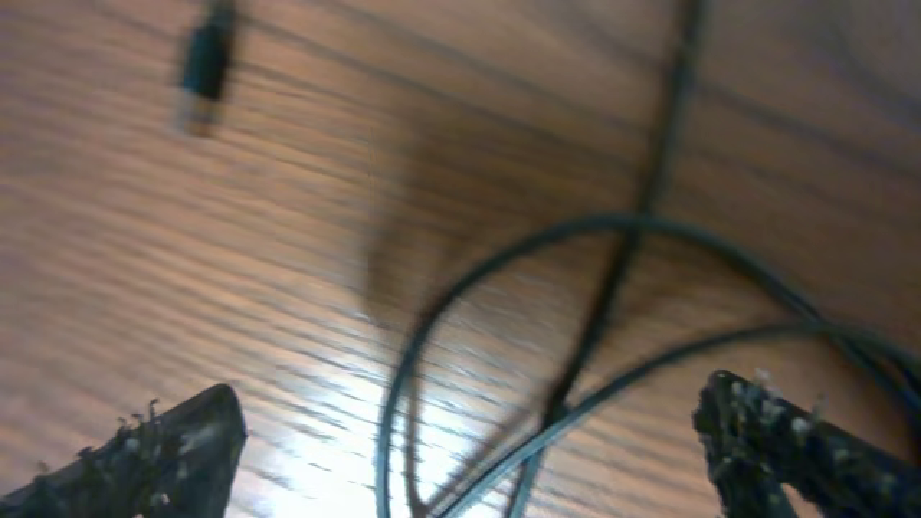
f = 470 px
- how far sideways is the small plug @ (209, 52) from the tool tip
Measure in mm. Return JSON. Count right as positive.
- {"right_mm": -78}
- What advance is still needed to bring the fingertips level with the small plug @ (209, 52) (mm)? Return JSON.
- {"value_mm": 87}
